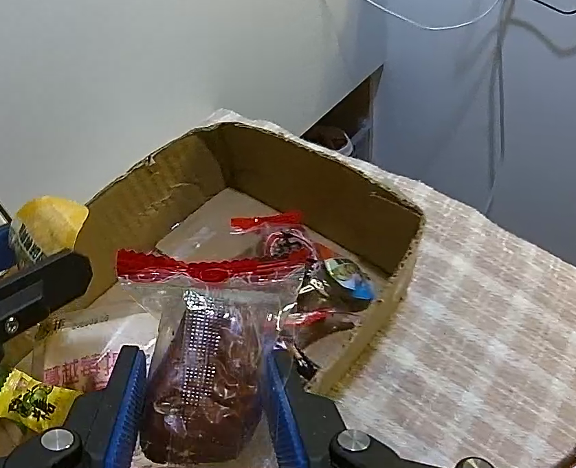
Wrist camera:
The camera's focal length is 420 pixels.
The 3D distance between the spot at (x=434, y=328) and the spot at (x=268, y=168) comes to 0.149 metres.
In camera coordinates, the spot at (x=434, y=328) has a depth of 0.237 metres.
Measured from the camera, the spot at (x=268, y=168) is 0.285 metres away.
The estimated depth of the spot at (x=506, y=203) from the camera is 0.701 metres.
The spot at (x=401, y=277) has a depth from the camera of 0.206 metres.
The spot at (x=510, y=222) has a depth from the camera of 0.718 metres.
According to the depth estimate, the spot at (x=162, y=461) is 0.092 metres from the camera.
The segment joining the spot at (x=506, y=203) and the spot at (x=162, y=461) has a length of 0.757 metres.
